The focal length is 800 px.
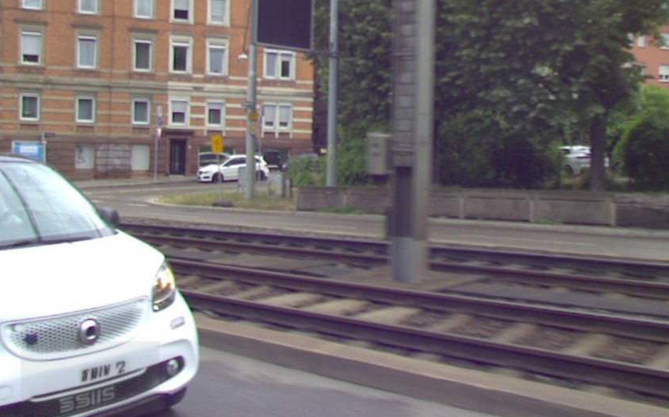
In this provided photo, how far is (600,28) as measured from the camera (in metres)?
20.5

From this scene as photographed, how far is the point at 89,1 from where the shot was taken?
53.6 metres

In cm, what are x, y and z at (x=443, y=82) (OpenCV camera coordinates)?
(335, -377, 2422)

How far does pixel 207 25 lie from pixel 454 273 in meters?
44.7

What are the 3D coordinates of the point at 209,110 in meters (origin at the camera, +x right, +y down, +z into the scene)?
(-8.30, -6.36, 52.39)

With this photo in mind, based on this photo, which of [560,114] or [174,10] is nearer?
[560,114]

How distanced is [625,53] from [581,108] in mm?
1955

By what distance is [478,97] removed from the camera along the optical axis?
29.2 m

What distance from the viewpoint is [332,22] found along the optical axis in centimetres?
2964

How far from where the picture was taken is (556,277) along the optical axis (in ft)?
30.5

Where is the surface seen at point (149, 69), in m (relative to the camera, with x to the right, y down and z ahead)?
(-11.92, -8.70, 50.70)

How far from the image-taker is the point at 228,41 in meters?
52.2

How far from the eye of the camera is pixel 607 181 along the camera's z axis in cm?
2271

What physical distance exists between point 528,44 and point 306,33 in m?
7.51

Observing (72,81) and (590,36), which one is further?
(72,81)

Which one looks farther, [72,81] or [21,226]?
[72,81]

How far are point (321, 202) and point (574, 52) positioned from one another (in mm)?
9012

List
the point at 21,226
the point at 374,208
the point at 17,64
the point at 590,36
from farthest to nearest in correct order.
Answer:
the point at 17,64, the point at 374,208, the point at 590,36, the point at 21,226

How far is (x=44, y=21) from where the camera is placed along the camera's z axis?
4808cm

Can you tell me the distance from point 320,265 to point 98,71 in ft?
140

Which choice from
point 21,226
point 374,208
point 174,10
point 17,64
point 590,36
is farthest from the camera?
point 174,10

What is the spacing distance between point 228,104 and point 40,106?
11.8 m

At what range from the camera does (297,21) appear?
25.1 metres
